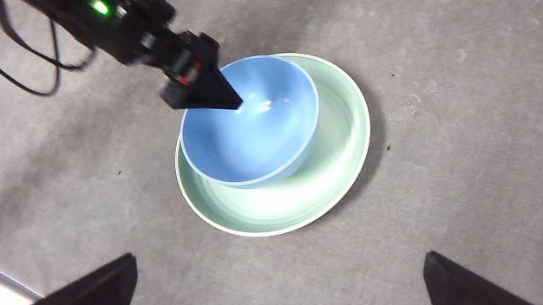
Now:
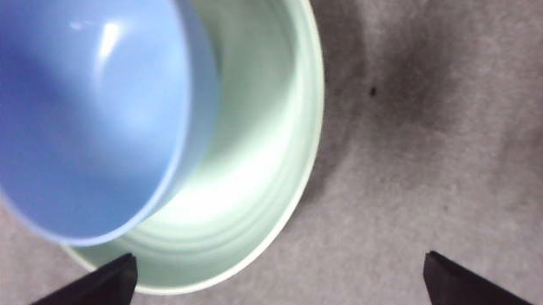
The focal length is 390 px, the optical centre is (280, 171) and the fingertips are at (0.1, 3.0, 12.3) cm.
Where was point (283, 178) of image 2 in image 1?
[338, 185]
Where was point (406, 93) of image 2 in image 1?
[404, 149]
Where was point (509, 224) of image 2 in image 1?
[455, 207]
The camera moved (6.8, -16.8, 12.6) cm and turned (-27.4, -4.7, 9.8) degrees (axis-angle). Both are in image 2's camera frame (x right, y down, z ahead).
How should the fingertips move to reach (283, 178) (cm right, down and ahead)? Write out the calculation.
In image 1: (338, 185)
Lens distortion: small
Without the rotation = (338, 185) rotated by (27.4, 4.7, -9.8) degrees = (364, -30)
Parallax in y = -30 - 178 = -208 px
Pixels from centre = -30 - 171 = -201 px
Depth = (focal length * move down - pixels from centre * move ahead) / parallax = (390 * (-16.8) - (-201) * 12.6) / (-208) = (-6552 - (-2532.6)) / (-208) = -4019.4 / (-208) = 19.3 cm
Right of the camera = (x - centre x) * depth / focal length = (283 - 280) * 19.3 / 390 = 0.1 cm
Down from the camera = (y - centre y) * depth / focal length = (178 - 171) * 19.3 / 390 = 0.3 cm
From the fingertips = (right, down, depth) - fingertips = (0.1, 0.3, 19.3) - (0.1, 3.0, 12.3) = (0.0, -2.7, 7.0) cm
Would closing now pinch that exact spot? no
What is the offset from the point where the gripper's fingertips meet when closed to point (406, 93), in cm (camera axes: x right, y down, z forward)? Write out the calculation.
In image 1: (404, 149)
Lens distortion: small
Without the rotation = (404, 149) rotated by (27.4, 4.7, -9.8) degrees = (442, -95)
Parallax in y = -95 - 93 = -188 px
Pixels from centre = -95 - 171 = -266 px
Depth = (focal length * move down - pixels from centre * move ahead) / parallax = (390 * (-16.8) - (-266) * 12.6) / (-188) = (-6552 - (-3351.6)) / (-188) = -3200.4 / (-188) = 17.0 cm
Right of the camera = (x - centre x) * depth / focal length = (406 - 280) * 17.0 / 390 = 5.5 cm
Down from the camera = (y - centre y) * depth / focal length = (93 - 171) * 17.0 / 390 = -3.4 cm
From the fingertips = (right, down, depth) - fingertips = (5.5, -3.4, 17.0) - (0.1, 3.0, 12.3) = (5.4, -6.4, 4.7) cm
Would closing now pinch that exact spot? no
